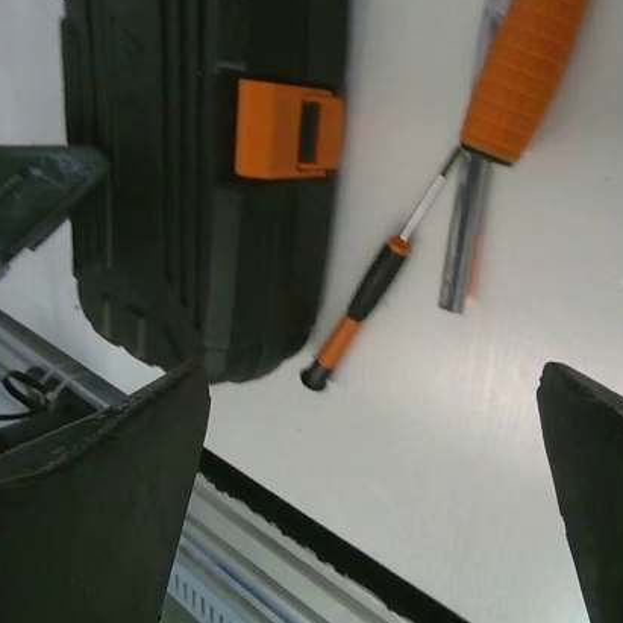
If this photo were printed and then turned round through a half circle, which side would the tool case @ (x=203, y=49) be on, left or right?
=> right
If someone accidentally deleted half the image and the part of the tool case @ (x=203, y=49) survived, which half went, right or left?
=> right
